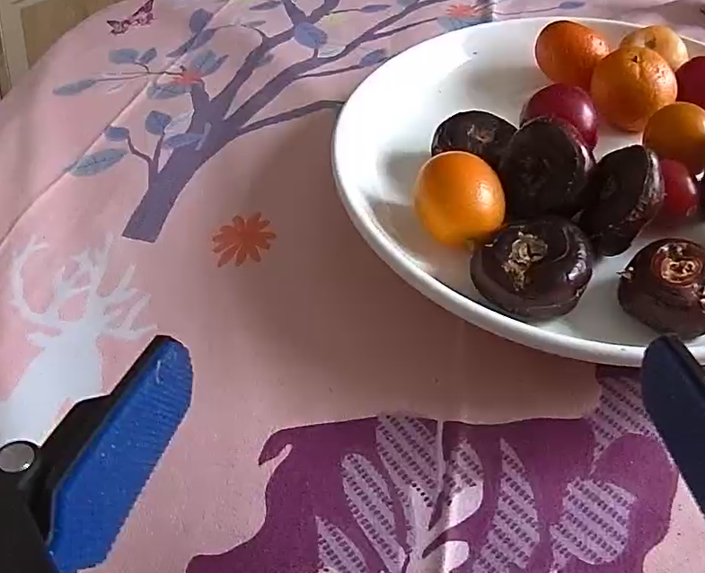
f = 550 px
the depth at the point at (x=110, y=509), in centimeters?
8.3
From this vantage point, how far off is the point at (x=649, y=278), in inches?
6.7
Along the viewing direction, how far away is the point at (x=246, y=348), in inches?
8.6
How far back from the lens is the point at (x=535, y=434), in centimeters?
17.6
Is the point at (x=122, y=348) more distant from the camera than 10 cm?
Yes.
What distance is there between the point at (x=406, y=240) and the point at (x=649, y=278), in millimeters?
95
